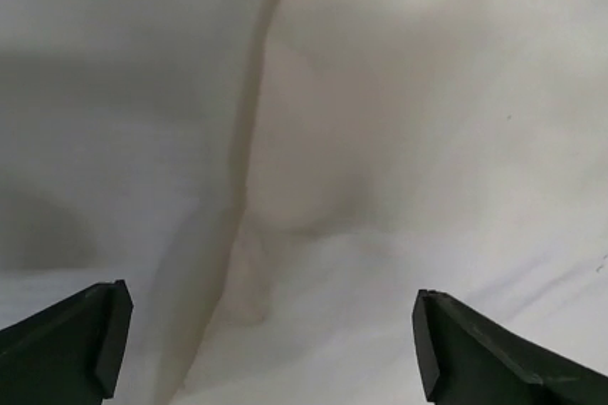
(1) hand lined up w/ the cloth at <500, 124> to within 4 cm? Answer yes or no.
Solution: no
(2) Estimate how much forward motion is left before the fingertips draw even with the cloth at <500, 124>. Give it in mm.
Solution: 67 mm
